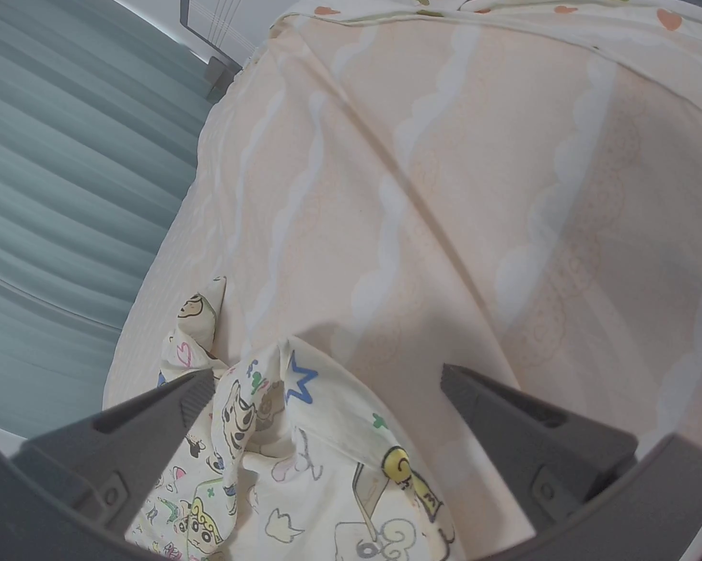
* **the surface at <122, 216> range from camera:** 39 in
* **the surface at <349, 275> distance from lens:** 5 in
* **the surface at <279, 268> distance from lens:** 7 in
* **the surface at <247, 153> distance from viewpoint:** 7 in
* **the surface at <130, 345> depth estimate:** 25 in
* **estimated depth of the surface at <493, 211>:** 4 in
